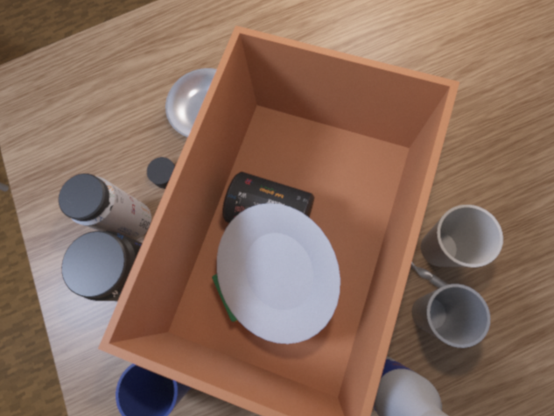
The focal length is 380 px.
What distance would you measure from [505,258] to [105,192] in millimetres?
527

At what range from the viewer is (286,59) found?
46.5 centimetres

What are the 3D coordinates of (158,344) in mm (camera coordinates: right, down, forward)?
(-135, 156, 439)

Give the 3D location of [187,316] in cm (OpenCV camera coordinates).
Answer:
(-12.5, 15.2, 53.5)

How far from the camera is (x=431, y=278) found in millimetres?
517

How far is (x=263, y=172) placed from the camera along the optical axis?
1.902 feet

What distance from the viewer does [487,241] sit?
1.496ft

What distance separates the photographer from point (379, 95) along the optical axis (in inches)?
18.51

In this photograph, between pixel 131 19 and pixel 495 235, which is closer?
pixel 495 235

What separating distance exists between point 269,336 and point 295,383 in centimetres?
7.6

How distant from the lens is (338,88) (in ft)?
1.594

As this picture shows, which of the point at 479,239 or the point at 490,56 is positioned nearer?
the point at 479,239

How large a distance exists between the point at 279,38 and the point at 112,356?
0.473 meters

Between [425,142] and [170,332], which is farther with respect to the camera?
[170,332]

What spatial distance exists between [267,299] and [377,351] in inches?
6.67

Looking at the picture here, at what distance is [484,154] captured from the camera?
22.25 inches

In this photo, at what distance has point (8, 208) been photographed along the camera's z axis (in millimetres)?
1597

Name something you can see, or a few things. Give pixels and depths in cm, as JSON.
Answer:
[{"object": "cap", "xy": [160, 172], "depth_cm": 56.8}, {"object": "jar", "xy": [103, 206], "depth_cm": 44.5}, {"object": "cup", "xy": [453, 315], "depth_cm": 48.9}]
